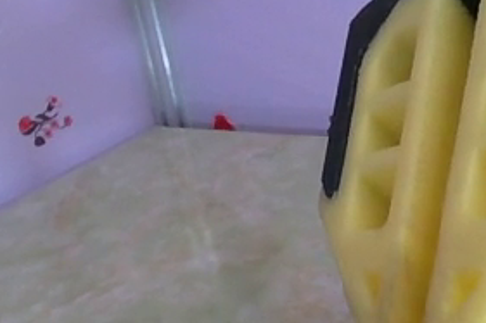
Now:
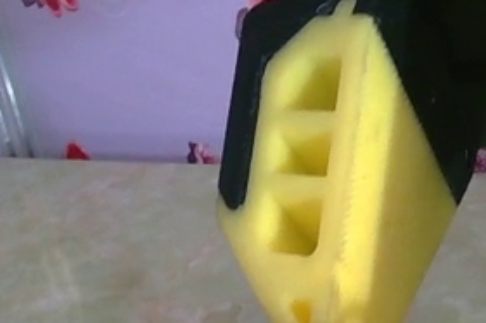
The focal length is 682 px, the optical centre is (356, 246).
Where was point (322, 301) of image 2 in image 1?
moved
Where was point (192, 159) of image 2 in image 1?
hidden
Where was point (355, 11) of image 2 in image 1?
moved
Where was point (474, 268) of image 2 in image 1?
out of view
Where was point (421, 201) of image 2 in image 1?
moved
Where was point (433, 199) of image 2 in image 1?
moved
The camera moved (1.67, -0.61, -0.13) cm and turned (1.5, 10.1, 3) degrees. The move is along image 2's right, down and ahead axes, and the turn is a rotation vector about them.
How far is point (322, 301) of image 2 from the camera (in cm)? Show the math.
Match in image 1: it moved, so can't triangulate
Estimated depth ≈ 10.5 cm
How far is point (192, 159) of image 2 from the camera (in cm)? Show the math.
Match in image 1: hidden, so can't triangulate
Estimated depth ≈ 82.1 cm
